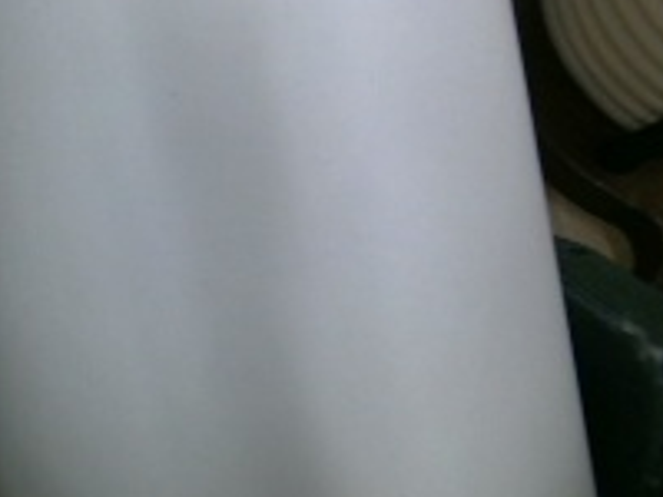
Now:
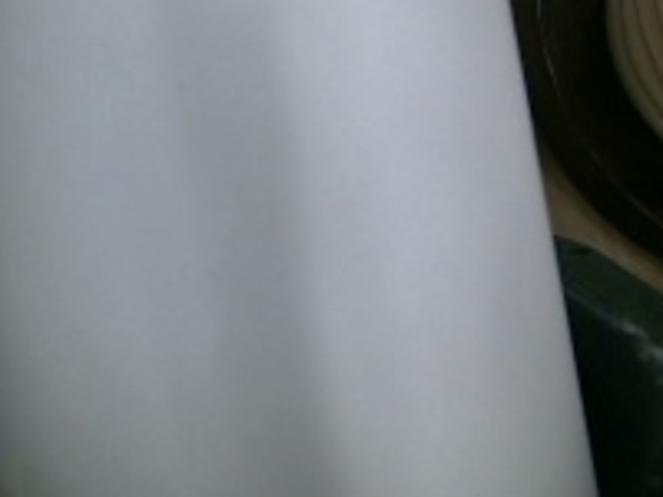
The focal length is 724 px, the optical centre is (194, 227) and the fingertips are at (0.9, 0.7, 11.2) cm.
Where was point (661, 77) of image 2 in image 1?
[590, 42]
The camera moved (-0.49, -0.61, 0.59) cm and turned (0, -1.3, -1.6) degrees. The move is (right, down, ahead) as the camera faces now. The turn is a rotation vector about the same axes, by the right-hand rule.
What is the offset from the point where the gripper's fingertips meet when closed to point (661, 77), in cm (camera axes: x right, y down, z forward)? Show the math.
In image 1: (590, 42)
Lens distortion: small
Without the rotation = (590, 42) rotated by (0, 1.3, 1.6) degrees = (617, 51)
Shift in x = 617 - 661 = -44 px
Pixels from centre = 617 - 194 = 423 px
Depth = (focal length * move right - pixels from centre * move ahead) / shift = (724 * (-0.49) - 423 * 0.59) / (-44) = (-354.76 - 249.57) / (-44) = -604.33 / (-44) = 13.7 cm
Right of the camera = (x - centre x) * depth / focal length = (661 - 194) * 13.7 / 724 = 8.8 cm
Down from the camera = (y - centre y) * depth / focal length = (77 - 227) * 13.7 / 724 = -2.8 cm
Offset = (right, down, depth) - fingertips = (8.8, -2.8, 13.7) - (0.9, 0.7, 11.2) = (7.9, -3.5, 2.5) cm
Between the fingers? no
